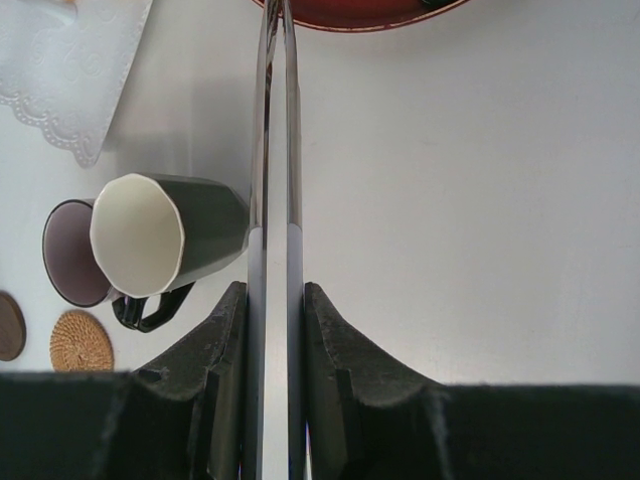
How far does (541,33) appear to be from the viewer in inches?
11.15

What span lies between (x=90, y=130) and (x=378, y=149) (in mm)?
296

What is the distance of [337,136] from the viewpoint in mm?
338

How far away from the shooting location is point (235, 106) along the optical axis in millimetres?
366

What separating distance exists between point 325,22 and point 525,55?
0.446 ft

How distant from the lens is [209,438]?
0.064 m

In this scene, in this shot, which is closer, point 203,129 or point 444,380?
point 444,380

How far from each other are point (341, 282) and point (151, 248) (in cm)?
14.8

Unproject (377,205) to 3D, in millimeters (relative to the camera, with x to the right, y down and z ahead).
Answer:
(43, -26, 332)

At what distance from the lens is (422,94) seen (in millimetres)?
313

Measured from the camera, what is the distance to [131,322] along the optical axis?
0.307m

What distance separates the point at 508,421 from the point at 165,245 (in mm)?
284

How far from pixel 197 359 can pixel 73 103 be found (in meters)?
0.448

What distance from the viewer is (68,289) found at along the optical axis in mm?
351

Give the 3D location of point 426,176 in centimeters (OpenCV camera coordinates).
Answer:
(7.5, -4.5, 31.8)

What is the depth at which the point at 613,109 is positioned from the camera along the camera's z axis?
0.275 m

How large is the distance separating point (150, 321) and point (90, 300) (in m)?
0.067

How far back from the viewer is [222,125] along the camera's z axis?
0.373 m

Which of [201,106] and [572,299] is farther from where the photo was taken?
[201,106]

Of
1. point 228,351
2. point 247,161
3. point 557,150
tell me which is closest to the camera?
point 228,351

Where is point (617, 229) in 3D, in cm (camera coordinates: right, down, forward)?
(18.1, -0.6, 28.0)

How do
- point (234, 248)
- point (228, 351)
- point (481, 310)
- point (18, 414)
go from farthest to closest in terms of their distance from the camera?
point (234, 248)
point (481, 310)
point (228, 351)
point (18, 414)

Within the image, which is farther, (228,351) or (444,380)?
(444,380)
